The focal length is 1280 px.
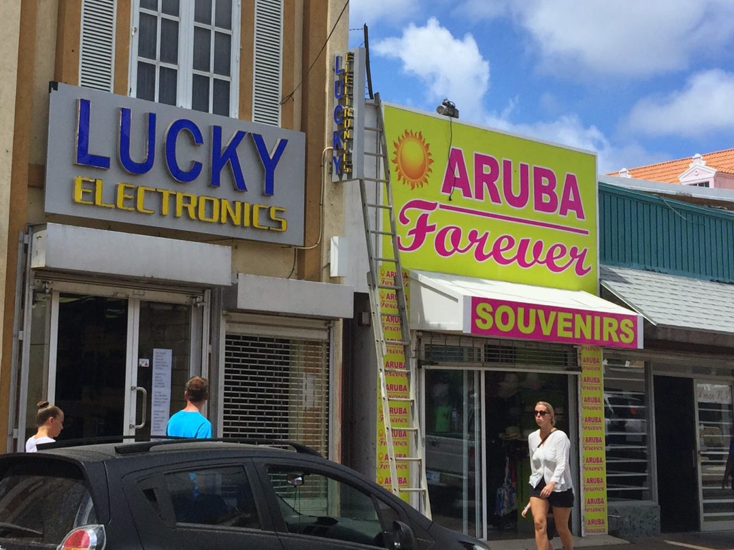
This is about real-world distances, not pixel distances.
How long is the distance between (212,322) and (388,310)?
97.2 inches

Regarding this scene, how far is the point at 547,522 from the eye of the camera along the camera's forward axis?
1542cm

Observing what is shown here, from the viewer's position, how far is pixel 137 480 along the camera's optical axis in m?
6.98

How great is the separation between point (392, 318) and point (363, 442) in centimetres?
154

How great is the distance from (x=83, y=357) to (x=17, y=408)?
3.28ft

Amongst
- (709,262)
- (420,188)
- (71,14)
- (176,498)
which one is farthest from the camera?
(709,262)

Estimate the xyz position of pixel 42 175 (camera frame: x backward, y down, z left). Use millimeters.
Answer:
(-12911, -1016, 3331)

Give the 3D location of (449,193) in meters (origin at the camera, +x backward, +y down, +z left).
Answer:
(-16.62, -1.05, -1.05)

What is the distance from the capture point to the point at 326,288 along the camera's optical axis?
1485 cm

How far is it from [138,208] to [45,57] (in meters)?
1.87

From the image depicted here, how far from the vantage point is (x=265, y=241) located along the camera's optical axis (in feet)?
48.5

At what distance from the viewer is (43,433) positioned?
1066 centimetres

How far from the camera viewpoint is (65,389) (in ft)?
43.1

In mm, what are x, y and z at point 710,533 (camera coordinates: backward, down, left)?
(-20099, 3864, -5139)

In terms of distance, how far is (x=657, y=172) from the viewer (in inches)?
2063

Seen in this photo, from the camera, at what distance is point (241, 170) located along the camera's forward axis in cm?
1446

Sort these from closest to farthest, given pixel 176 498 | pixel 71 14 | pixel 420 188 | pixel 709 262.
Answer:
pixel 176 498 < pixel 71 14 < pixel 420 188 < pixel 709 262

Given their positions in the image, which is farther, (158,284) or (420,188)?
(420,188)

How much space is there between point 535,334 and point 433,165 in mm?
2485

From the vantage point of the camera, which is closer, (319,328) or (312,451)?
(312,451)

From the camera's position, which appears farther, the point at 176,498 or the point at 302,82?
the point at 302,82

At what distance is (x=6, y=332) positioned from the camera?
41.0 ft

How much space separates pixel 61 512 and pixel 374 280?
8.69 metres
